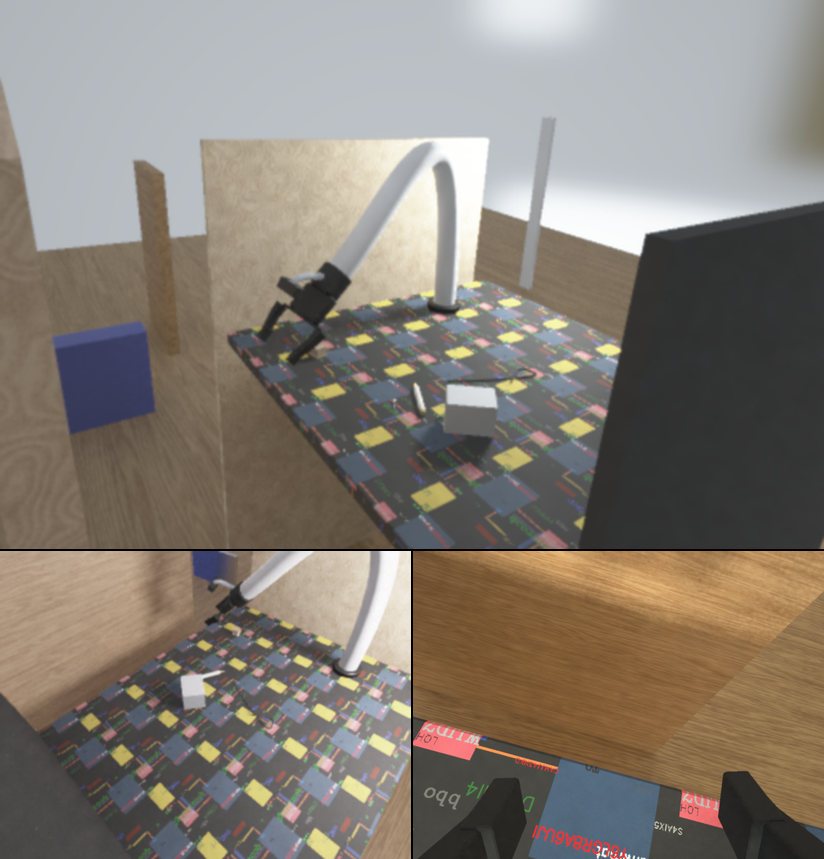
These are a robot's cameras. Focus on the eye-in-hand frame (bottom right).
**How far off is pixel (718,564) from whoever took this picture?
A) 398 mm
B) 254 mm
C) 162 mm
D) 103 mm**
A

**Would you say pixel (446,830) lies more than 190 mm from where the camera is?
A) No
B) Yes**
A

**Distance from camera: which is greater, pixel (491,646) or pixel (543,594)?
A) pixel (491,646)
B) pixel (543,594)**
A

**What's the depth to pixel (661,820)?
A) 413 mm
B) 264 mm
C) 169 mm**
C

